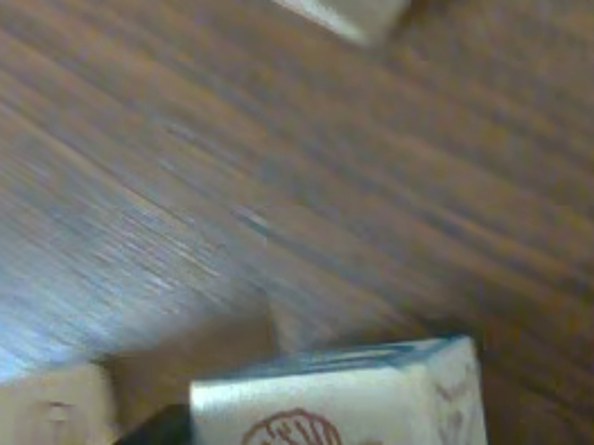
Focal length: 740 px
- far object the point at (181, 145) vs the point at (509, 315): the point at (181, 145)
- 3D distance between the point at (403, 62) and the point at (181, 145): 0.042 m
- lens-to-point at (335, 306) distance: 0.118 m
